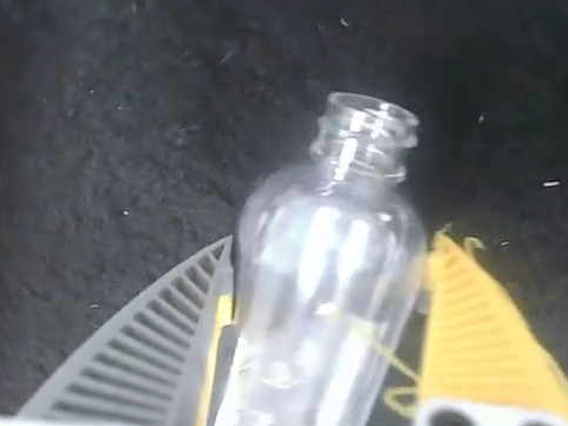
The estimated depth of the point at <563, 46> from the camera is 4.6 in.
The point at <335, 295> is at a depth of 4.6 in.
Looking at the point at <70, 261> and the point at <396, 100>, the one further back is the point at <70, 261>.
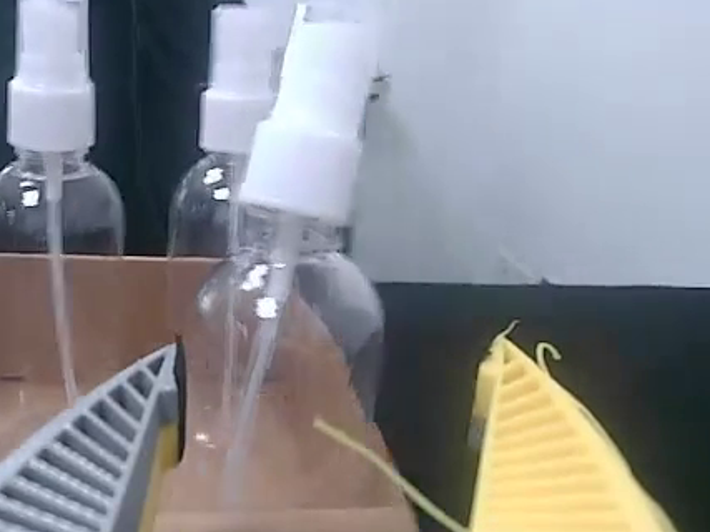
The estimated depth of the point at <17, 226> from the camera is 7.9 in.
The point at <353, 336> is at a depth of 6.4 in.
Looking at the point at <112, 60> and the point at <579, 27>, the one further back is the point at <579, 27>.
